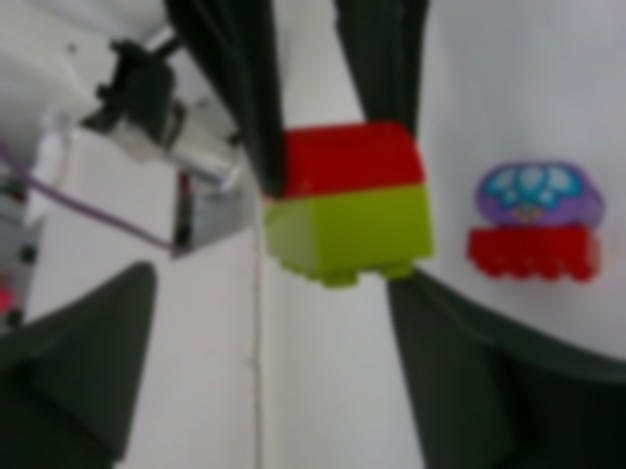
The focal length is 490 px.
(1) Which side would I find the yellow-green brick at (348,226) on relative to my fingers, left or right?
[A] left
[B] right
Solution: [B]
